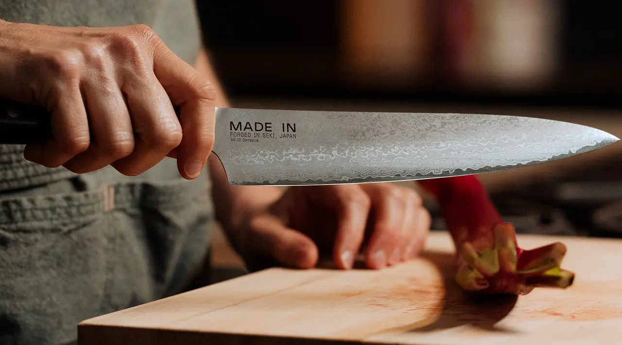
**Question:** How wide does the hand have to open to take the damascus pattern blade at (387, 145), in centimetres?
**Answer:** About 3.4 centimetres across.

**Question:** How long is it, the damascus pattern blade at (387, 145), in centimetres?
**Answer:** About 21.1 centimetres, I think.

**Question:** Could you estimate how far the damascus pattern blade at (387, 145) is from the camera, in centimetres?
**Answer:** 47.3 centimetres from the camera.

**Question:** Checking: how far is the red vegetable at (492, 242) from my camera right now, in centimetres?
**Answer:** Around 46.8 centimetres.

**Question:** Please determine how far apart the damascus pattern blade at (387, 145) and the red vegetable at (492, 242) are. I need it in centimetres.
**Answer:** The distance is about 7.5 centimetres.

